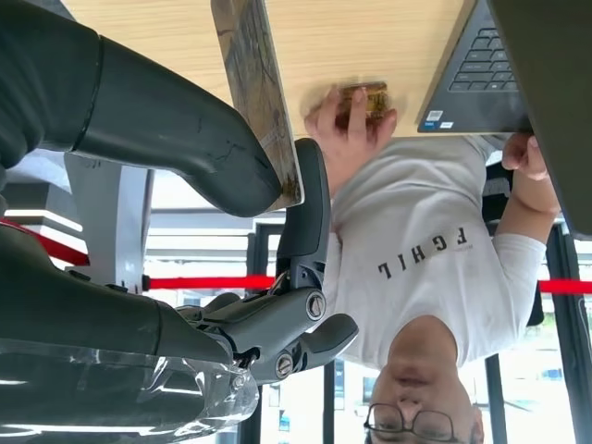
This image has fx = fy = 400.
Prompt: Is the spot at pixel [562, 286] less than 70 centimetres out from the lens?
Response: No.

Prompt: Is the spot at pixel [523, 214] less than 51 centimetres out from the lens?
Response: No.

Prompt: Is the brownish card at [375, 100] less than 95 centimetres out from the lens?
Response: Yes.

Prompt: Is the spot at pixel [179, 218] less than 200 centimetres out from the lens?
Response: No.

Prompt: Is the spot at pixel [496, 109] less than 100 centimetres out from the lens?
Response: Yes.

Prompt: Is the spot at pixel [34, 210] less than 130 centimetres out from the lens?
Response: No.

